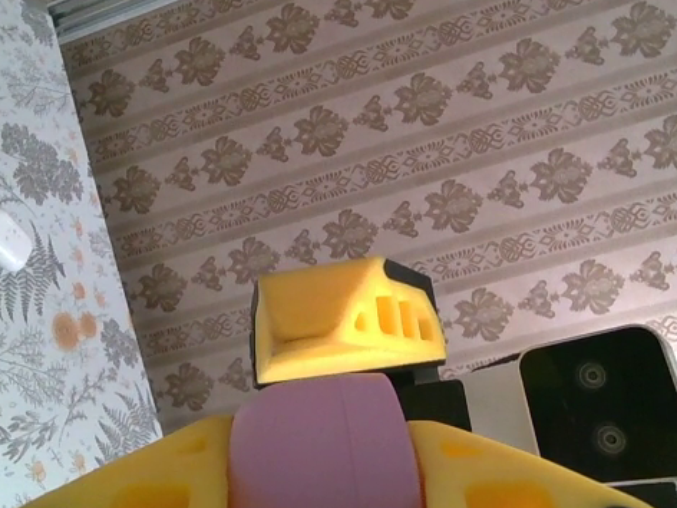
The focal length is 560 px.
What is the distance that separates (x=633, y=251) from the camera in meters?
0.69

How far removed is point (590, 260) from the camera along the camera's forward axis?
2.271ft

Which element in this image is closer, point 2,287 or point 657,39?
point 2,287

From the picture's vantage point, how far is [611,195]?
0.69 metres

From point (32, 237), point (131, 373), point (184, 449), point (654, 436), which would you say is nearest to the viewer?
point (184, 449)

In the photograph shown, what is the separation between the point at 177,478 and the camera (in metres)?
0.07

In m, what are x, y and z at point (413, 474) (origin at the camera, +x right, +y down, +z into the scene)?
(0.009, 0.027, 0.070)

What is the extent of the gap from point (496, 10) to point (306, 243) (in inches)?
14.84

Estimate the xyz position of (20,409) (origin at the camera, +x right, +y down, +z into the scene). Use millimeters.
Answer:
(-282, 138, 483)

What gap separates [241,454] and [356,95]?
0.69 m

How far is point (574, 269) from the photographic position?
2.279 ft

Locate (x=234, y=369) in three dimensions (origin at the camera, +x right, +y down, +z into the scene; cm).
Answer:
(-14.1, 15.6, 75.3)

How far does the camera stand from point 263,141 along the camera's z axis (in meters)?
0.74

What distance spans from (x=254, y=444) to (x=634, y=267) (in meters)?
0.71

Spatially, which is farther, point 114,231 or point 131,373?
point 114,231

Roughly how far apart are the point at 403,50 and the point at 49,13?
48.4 centimetres

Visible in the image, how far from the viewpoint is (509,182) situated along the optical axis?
700 mm

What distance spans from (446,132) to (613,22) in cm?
23.5

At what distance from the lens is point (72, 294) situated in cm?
59.6

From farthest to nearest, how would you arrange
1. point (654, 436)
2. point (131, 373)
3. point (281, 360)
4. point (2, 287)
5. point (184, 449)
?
point (131, 373) → point (2, 287) → point (654, 436) → point (281, 360) → point (184, 449)

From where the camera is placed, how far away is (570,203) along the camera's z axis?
2.271ft

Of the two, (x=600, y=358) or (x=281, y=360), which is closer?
(x=281, y=360)

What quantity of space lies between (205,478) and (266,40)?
0.73 meters
